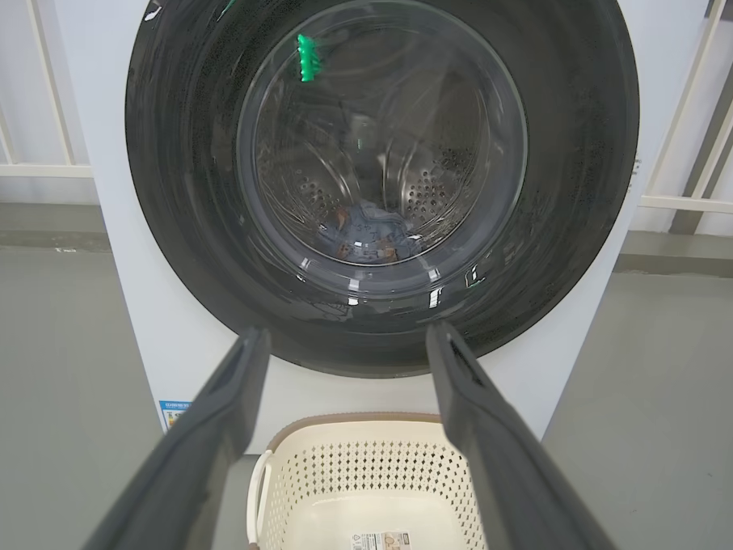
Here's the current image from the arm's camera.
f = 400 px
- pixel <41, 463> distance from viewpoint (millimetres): 557
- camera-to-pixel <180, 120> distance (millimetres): 328
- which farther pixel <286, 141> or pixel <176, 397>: pixel <176, 397>
